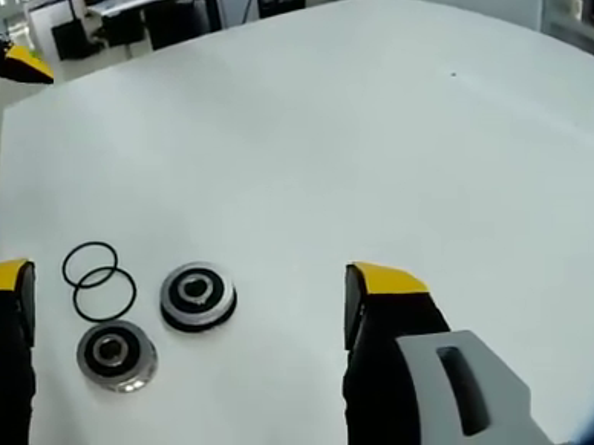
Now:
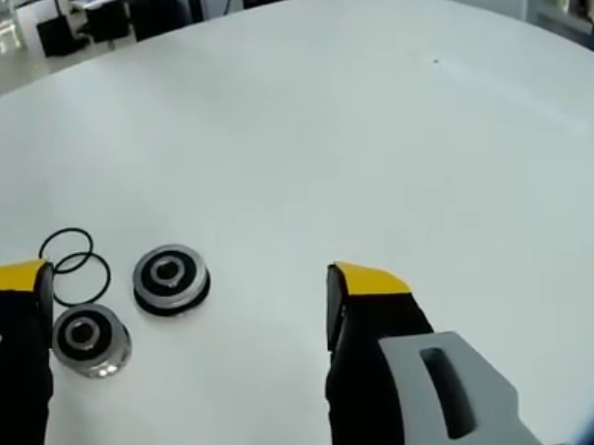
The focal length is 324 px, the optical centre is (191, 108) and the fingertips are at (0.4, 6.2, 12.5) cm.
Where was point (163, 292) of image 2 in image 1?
[190, 310]
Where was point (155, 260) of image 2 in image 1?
[182, 277]
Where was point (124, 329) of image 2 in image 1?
[151, 345]
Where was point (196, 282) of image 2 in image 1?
[224, 300]
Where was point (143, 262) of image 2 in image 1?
[170, 279]
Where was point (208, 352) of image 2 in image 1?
[234, 368]
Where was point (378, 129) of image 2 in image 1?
[396, 142]
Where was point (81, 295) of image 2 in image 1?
[107, 311]
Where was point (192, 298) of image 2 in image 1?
[219, 316]
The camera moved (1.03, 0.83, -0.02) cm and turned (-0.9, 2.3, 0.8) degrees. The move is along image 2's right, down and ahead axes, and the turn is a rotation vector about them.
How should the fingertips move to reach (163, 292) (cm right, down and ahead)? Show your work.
In image 1: (190, 310)
Lens distortion: too large to triangulate
Depth ~ 15.2 cm
Right of the camera ~ -1.5 cm
Down from the camera ~ 9.8 cm
From the fingertips = (right, down, depth) - fingertips = (-1.5, 9.8, 15.2) - (0.4, 6.2, 12.5) = (-1.9, 3.6, 2.7) cm
If I closed now, would that point be between the fingertips? no
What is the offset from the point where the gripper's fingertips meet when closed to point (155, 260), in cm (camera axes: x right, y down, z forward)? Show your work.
In image 1: (182, 277)
Lens distortion: too large to triangulate
Depth ~ 17.1 cm
Right of the camera ~ -2.1 cm
Down from the camera ~ 8.8 cm
From the fingertips = (right, down, depth) - fingertips = (-2.1, 8.8, 17.1) - (0.4, 6.2, 12.5) = (-2.5, 2.6, 4.6) cm
If I closed now, would that point be between the fingertips? no
